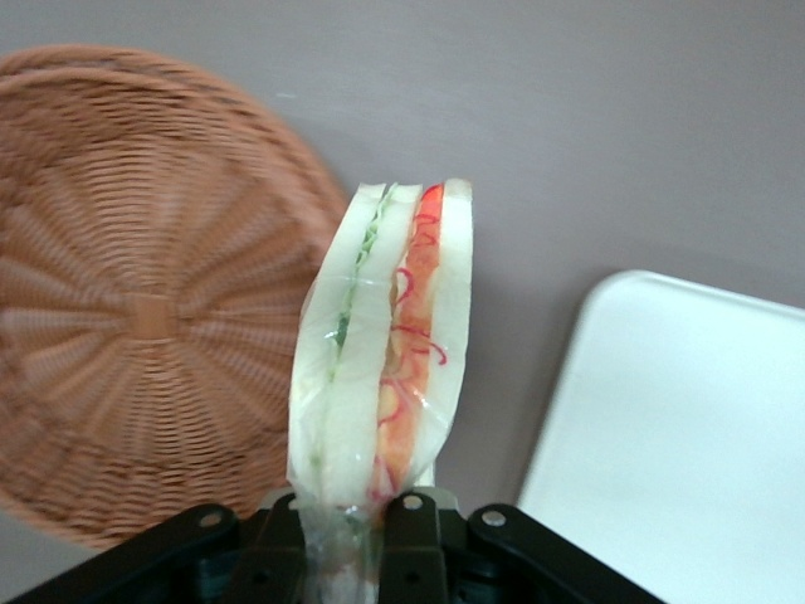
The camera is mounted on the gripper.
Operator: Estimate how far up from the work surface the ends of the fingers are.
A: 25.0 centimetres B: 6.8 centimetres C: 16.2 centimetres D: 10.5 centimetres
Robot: C
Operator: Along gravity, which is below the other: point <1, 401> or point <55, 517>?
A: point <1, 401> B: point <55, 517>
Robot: A
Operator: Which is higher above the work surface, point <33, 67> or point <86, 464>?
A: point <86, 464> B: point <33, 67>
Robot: B
